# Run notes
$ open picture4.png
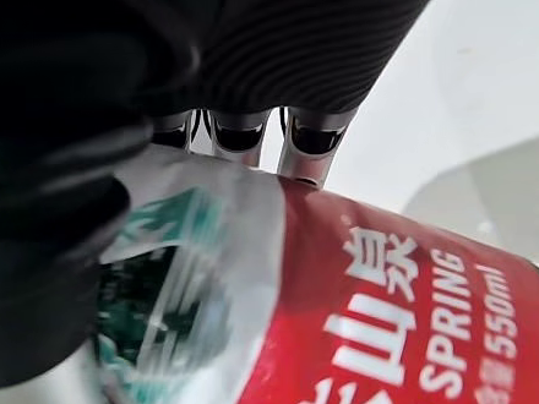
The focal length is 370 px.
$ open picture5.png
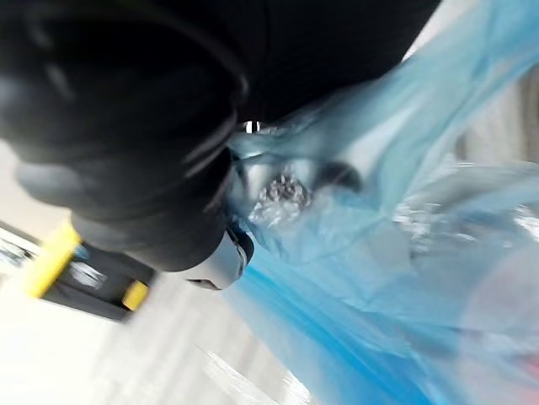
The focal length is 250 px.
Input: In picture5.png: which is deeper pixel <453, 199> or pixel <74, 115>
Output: pixel <453, 199>
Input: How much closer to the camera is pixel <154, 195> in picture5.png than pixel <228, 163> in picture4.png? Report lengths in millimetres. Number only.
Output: 48
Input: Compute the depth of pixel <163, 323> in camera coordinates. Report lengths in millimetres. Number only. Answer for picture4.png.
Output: 74
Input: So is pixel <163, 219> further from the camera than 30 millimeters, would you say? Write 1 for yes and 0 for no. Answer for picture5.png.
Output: 1
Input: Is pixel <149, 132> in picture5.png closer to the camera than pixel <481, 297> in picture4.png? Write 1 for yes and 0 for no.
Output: 1
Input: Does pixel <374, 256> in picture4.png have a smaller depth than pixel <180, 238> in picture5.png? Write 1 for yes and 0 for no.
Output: 0
